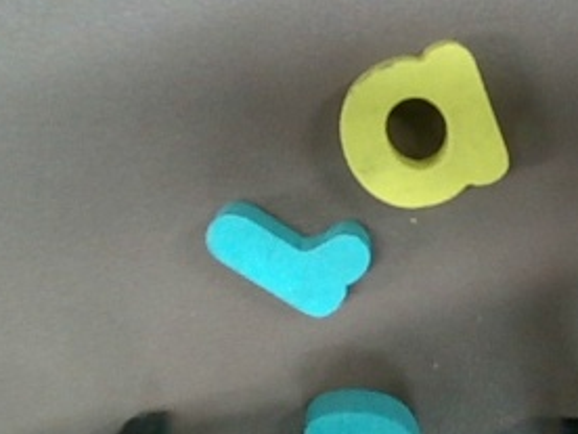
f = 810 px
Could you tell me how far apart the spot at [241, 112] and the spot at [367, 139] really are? roughly 22 millimeters
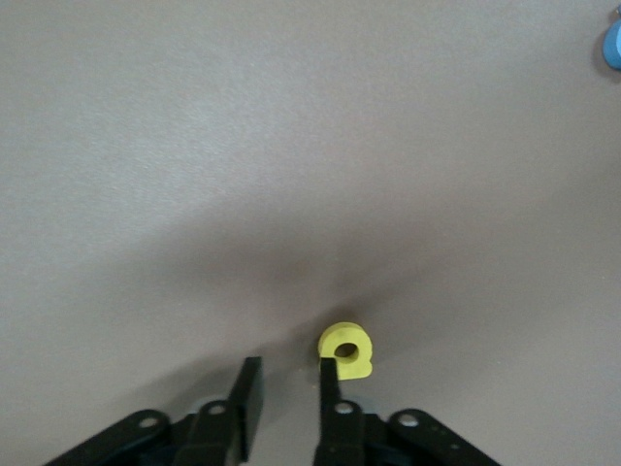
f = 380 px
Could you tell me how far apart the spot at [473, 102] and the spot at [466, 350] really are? roughly 124 millimeters
